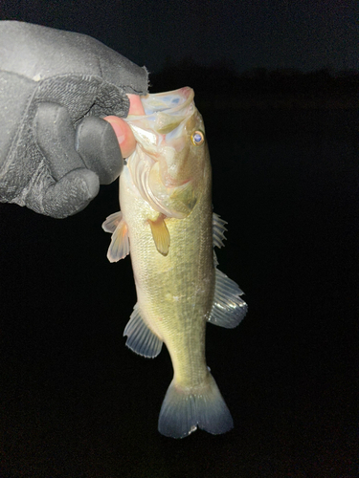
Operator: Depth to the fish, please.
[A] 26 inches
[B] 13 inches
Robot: [B] 13 inches
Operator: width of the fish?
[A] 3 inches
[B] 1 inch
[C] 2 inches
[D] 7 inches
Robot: [A] 3 inches
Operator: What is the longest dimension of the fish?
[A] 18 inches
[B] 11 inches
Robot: [B] 11 inches
